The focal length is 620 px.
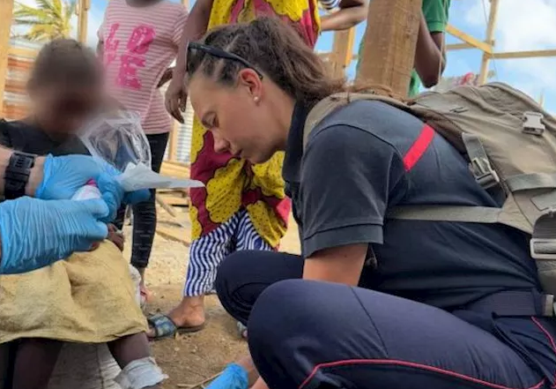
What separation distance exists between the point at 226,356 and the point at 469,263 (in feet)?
4.29

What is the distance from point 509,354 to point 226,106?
829 mm

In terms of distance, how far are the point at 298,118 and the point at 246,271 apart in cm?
45

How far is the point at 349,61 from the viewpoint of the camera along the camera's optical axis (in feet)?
12.8

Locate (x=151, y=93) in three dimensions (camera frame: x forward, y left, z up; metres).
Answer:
(2.31, 0.46, 0.37)

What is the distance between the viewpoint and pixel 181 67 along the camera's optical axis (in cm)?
228

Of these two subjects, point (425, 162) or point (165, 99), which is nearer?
point (425, 162)

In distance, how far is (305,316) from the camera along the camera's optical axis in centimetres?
119

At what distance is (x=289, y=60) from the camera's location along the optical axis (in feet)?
4.87

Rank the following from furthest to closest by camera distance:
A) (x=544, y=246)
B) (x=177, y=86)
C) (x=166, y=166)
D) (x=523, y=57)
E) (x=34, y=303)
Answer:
1. (x=523, y=57)
2. (x=166, y=166)
3. (x=177, y=86)
4. (x=34, y=303)
5. (x=544, y=246)

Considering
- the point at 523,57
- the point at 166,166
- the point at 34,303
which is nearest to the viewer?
the point at 34,303

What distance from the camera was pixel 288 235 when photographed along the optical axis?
565cm

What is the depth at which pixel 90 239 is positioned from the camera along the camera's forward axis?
130 cm

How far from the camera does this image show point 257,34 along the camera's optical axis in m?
1.52

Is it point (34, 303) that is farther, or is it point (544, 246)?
point (34, 303)

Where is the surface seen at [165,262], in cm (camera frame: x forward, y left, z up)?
(409, 74, -45)

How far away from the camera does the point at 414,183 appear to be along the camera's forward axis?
1.30 m

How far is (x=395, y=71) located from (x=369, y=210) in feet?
2.04

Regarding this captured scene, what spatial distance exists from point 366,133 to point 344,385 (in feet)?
1.64

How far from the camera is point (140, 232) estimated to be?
8.43 feet

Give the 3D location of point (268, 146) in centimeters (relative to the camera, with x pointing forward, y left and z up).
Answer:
(152, 2, 12)

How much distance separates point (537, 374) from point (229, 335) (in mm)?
1530

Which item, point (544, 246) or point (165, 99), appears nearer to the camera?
point (544, 246)
